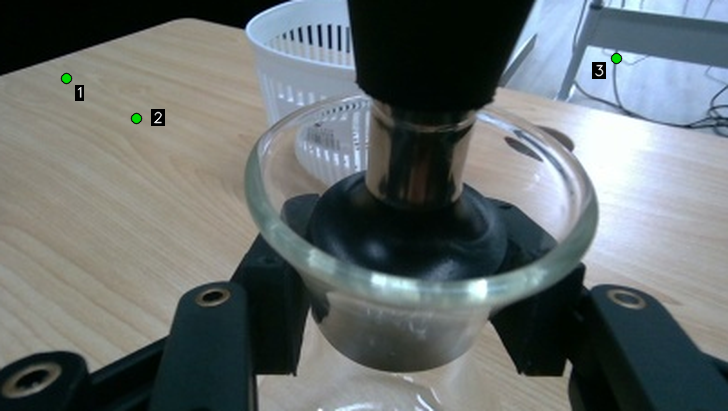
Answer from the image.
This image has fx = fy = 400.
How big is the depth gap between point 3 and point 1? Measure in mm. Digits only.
1660
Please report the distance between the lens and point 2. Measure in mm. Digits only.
363
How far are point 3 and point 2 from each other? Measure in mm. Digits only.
2425
